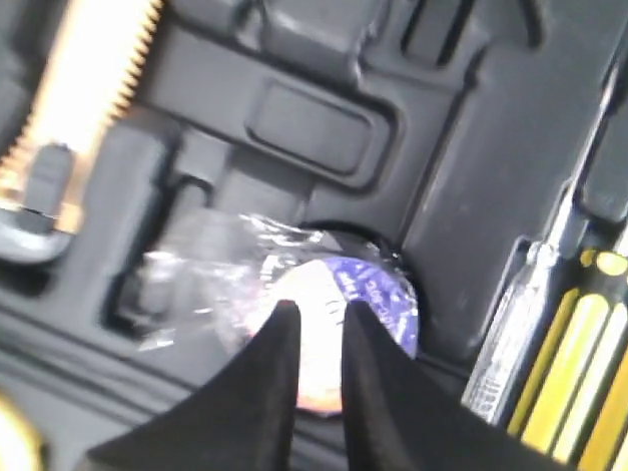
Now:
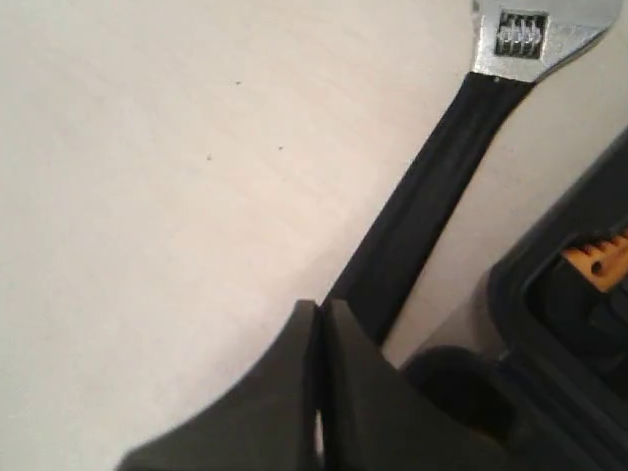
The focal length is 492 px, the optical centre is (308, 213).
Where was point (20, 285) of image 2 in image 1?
out of view
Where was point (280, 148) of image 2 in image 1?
out of view
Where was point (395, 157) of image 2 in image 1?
out of view
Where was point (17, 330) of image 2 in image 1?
out of view
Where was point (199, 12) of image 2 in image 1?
out of view
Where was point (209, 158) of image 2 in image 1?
out of view
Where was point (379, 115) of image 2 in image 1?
out of view
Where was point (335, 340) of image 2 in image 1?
on the gripper
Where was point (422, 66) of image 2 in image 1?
out of view
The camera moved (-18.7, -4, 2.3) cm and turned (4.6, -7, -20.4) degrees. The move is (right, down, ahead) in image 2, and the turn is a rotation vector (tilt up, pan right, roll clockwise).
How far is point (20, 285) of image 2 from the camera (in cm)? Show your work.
In image 1: out of view, so can't triangulate
Depth by eye ~ 19.0 cm
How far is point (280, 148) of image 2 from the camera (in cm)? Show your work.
In image 1: out of view, so can't triangulate
Depth by eye ~ 18.9 cm
